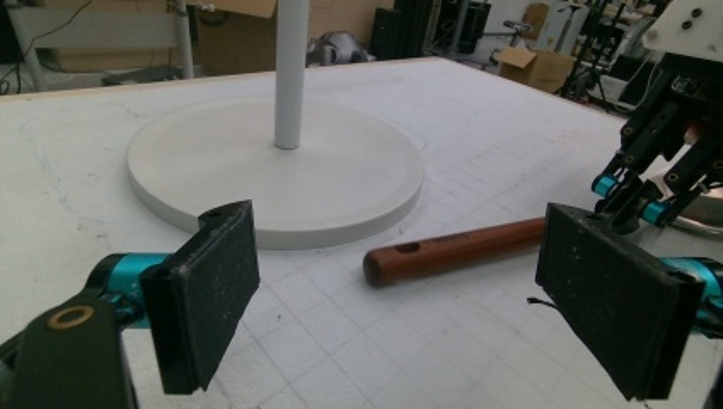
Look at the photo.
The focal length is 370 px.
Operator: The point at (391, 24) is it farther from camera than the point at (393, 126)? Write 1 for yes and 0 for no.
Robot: 1
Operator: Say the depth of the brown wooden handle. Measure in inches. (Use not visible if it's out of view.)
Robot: Looks like 7.8 inches.
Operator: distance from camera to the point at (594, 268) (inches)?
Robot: I'd estimate 3.1 inches.
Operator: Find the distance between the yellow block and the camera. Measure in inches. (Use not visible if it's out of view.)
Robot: not visible
